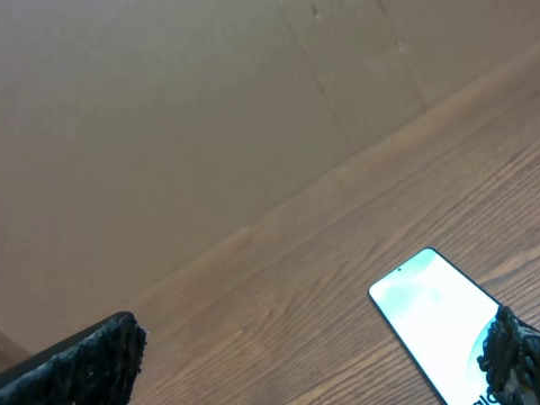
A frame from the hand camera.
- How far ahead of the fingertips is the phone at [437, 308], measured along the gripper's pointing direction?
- In the gripper's forward direction, the gap from the tips to the phone at [437, 308] measures 151 mm.
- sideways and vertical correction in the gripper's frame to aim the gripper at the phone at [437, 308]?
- In the tool frame, pointing the fingers straight at the phone at [437, 308] calls for a shift of 93 mm to the right and 129 mm down.
